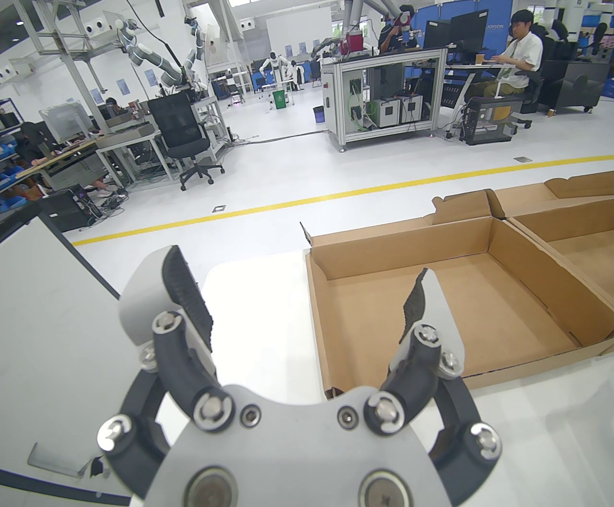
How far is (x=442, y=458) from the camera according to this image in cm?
6.1

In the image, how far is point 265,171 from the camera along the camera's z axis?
109.34 inches

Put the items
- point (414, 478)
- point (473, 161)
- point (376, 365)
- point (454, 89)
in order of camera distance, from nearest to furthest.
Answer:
point (414, 478), point (376, 365), point (473, 161), point (454, 89)

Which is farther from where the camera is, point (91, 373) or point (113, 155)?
point (113, 155)

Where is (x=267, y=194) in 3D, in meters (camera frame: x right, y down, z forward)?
(-0.316, -0.623, 2.308)

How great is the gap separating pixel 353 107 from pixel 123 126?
3.13 metres

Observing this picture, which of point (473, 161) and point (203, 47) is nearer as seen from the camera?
point (473, 161)

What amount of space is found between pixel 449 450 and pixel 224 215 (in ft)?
7.41

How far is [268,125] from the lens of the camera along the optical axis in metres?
4.35

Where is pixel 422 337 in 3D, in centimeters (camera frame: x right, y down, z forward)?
(4.3, 2.8, 7.9)

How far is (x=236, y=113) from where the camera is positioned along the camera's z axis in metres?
5.42

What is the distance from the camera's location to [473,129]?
94.34 inches

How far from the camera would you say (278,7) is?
4585 mm

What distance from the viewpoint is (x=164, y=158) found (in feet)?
10.35

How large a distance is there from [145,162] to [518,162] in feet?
15.48

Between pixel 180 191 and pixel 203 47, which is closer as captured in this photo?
pixel 180 191

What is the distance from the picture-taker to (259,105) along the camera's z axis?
558.6 centimetres

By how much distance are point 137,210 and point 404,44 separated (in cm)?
370.9

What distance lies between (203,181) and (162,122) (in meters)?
0.79

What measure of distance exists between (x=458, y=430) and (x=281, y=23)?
22.954 ft

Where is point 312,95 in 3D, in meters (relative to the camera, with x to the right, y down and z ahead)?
(0.333, -3.816, 5.309)

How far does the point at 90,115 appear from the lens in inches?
126.11

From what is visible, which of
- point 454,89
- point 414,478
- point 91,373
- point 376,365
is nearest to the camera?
point 414,478
